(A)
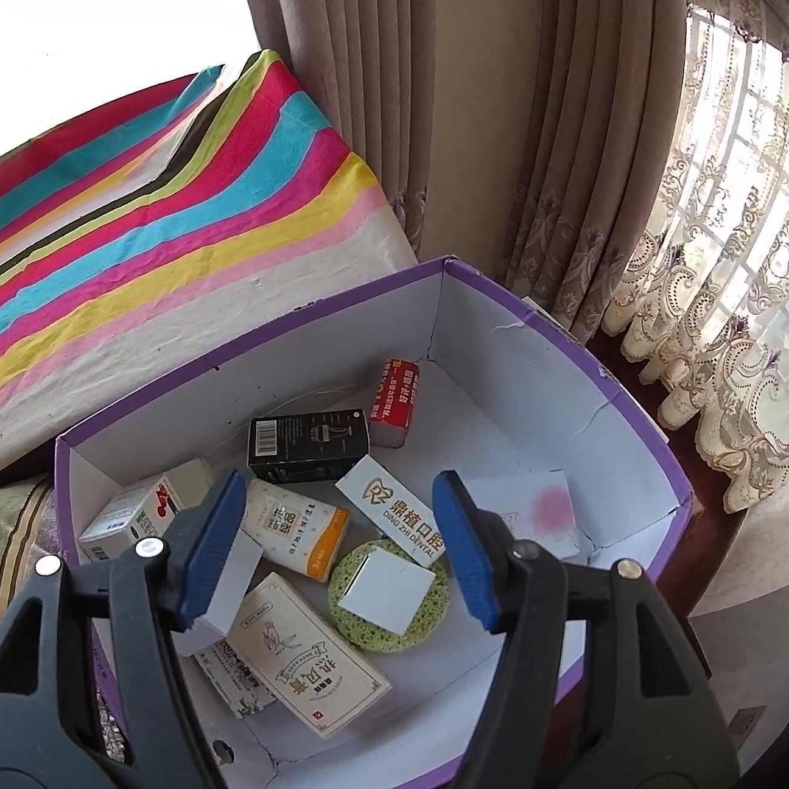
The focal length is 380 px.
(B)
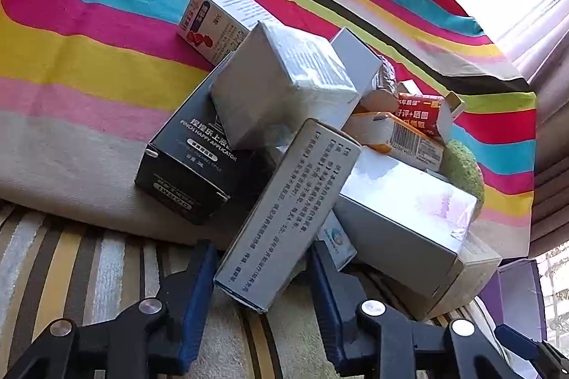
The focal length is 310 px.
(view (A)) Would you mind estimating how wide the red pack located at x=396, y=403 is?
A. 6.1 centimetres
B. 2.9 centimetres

B

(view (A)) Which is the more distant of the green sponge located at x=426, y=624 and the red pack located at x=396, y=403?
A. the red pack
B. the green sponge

A

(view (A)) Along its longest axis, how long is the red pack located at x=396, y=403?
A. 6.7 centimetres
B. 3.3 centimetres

A

